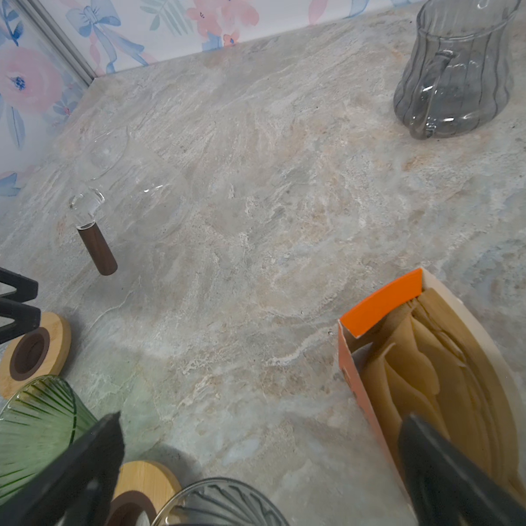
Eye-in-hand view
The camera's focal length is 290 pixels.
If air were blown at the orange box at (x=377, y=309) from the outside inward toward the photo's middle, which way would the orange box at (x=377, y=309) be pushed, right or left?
left
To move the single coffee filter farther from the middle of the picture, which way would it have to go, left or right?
right
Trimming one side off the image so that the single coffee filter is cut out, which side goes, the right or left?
right
